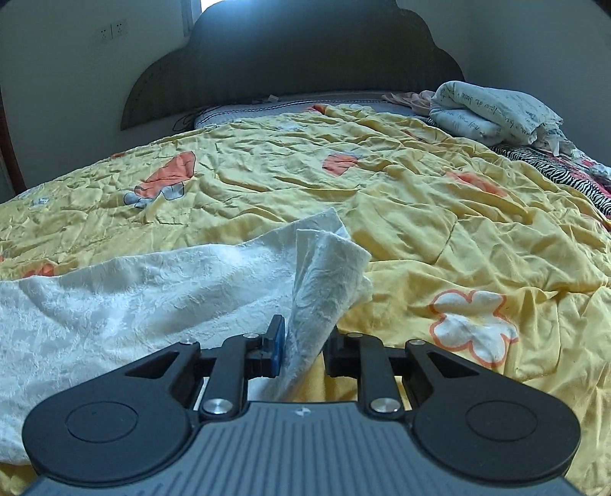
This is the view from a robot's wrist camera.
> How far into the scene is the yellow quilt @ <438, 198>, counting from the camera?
approx. 26.6 cm
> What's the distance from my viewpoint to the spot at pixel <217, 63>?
approx. 106.3 cm
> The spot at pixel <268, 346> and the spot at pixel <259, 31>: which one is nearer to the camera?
the spot at pixel <268, 346>
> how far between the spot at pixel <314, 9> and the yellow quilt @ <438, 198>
approx. 137.7 cm
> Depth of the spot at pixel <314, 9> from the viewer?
approx. 102.0 cm
